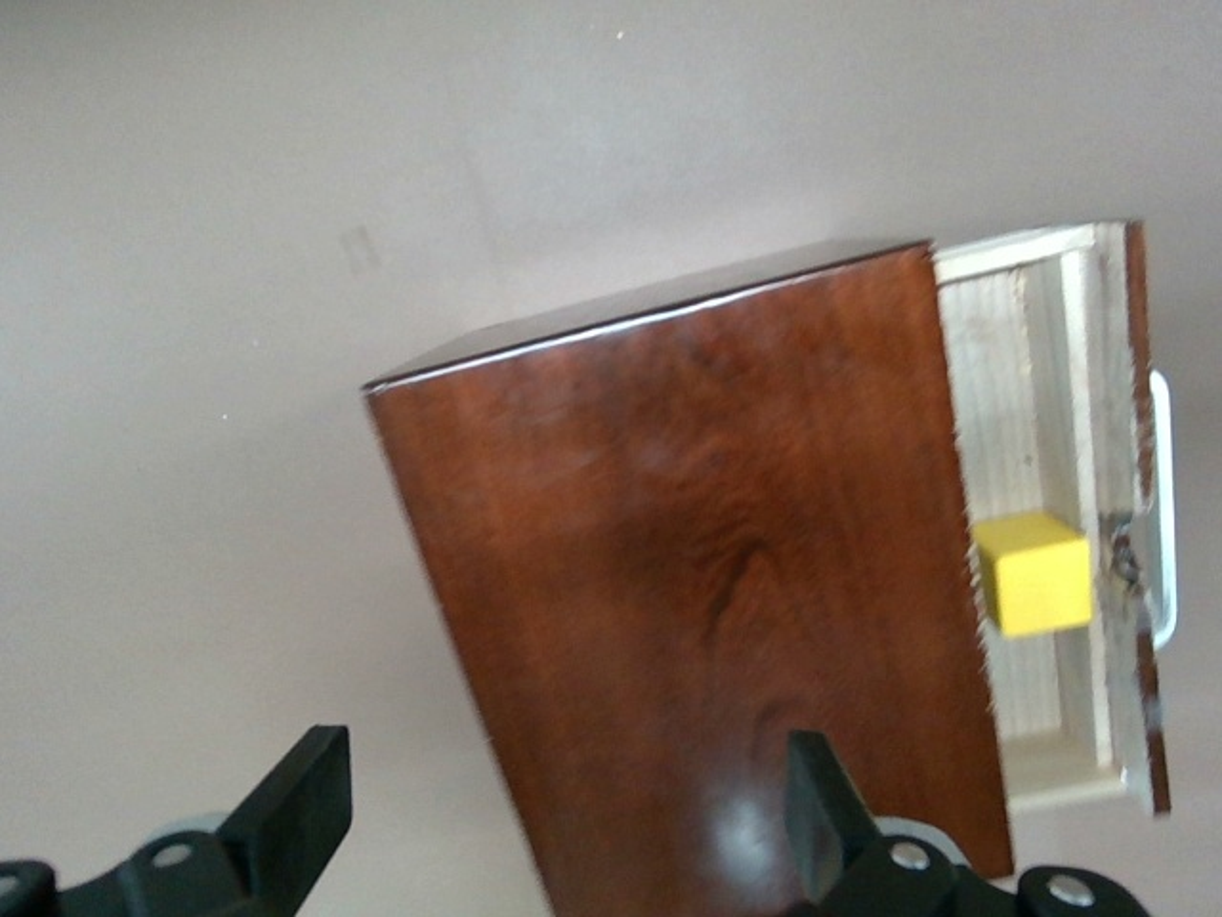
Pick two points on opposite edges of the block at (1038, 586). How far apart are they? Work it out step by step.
True size ≈ 6.5 cm
Edges: (1027, 513), (1045, 632)
Size in pixels = √((1045 − 1027)² + (632 − 513)²) = 120 px
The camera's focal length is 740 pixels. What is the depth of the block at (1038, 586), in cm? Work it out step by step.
Depth = focal length × true size ÷ size in pixels = 740 × 6.5 ÷ 120 = 40.1 cm
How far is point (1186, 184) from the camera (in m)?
0.483
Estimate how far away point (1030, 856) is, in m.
0.642
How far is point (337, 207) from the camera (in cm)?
50.8
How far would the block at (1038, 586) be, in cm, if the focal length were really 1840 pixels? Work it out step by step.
Depth = focal length × true size ÷ size in pixels = 1840 × 6.5 ÷ 120 = 99.7 cm
